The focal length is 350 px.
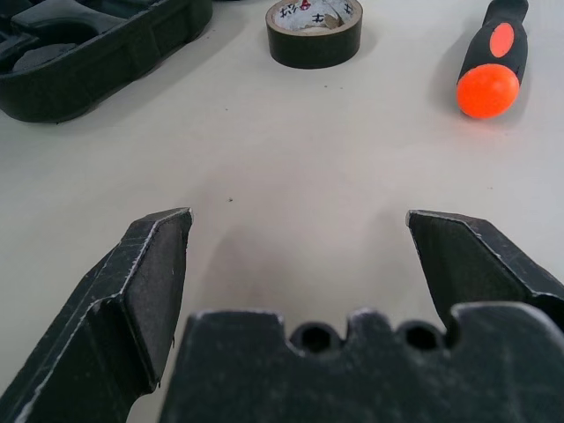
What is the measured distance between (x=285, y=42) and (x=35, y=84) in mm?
117

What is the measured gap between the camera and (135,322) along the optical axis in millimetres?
60

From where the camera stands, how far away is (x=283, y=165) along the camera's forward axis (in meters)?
0.142

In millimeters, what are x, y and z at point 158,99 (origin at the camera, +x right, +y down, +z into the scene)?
(-61, -55, 175)

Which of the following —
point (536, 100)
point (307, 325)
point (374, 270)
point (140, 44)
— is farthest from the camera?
point (140, 44)

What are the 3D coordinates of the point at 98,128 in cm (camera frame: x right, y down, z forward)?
(-8.5, -3.8, 16.3)

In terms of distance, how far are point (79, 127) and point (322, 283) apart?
13.6cm

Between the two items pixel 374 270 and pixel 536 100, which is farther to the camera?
pixel 536 100

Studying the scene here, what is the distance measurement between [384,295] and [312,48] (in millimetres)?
130

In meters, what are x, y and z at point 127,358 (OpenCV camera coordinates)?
(-0.027, 0.027, 0.062)

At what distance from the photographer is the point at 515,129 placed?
14.5cm

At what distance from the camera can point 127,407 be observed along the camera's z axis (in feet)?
0.205

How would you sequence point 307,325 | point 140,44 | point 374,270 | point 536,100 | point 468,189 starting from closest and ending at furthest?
point 307,325 → point 374,270 → point 468,189 → point 536,100 → point 140,44

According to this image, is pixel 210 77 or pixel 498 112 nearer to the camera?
pixel 498 112

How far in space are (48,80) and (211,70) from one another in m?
0.077

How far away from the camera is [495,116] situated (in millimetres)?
151

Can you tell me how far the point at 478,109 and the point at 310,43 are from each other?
0.084 m

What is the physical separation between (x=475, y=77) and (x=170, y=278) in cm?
13.4

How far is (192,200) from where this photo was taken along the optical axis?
133mm

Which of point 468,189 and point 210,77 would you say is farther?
point 210,77

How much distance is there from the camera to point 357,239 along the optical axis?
11.6 centimetres

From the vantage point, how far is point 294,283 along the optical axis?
10.8 centimetres

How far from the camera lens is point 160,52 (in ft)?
0.633
